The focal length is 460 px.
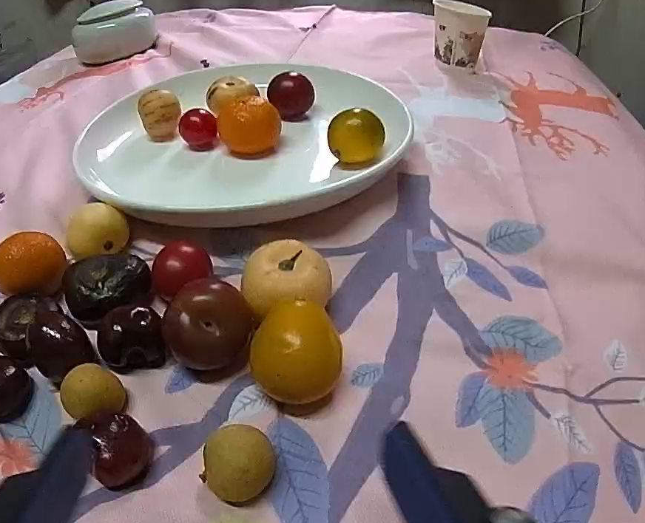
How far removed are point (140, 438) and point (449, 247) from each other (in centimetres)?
19.6

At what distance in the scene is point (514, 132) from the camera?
37.9 cm

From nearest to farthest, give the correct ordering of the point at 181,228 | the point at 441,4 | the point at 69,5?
the point at 181,228, the point at 441,4, the point at 69,5

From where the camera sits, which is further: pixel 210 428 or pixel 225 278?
pixel 225 278

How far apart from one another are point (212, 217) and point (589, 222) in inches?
9.96

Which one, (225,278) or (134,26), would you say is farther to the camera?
(134,26)

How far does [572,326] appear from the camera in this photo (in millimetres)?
215

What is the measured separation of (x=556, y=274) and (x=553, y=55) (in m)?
0.525

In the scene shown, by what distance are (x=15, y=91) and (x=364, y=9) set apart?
3.078 ft

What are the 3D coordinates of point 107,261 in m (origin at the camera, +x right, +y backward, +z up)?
(-0.113, -0.223, 0.001)

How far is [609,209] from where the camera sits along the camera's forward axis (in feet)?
0.967

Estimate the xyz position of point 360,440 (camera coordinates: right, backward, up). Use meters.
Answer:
(0.017, -0.174, -0.072)

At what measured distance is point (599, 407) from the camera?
0.177 m

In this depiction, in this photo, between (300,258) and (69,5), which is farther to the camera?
(69,5)

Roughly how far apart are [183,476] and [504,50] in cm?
67.3

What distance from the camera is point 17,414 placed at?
169 mm

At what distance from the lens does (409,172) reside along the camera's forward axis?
0.323 m

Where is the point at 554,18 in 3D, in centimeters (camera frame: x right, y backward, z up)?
(65.9, -100.0, 66.7)

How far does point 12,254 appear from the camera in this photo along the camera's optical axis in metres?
0.206

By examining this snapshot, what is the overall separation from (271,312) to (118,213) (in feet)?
0.419

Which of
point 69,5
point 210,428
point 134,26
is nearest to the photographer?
point 210,428

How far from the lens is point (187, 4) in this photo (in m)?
1.192

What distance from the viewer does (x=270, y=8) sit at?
1.179 metres
